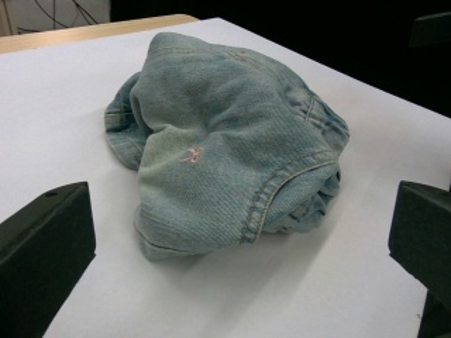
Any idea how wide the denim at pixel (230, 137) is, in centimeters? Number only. 19.5
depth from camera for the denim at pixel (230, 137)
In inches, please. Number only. 7.8
